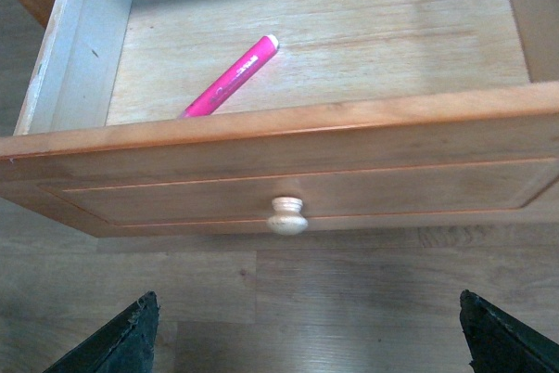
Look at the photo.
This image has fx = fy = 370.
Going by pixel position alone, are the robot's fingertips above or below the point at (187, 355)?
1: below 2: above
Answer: 2
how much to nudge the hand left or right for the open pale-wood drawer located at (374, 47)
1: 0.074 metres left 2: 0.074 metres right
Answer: 2
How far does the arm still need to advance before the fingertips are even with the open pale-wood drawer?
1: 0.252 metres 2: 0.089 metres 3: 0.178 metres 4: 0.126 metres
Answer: 1
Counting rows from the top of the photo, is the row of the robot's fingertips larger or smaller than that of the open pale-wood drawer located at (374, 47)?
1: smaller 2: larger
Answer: 2
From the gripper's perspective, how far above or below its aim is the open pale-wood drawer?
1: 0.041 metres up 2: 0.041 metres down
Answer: 1
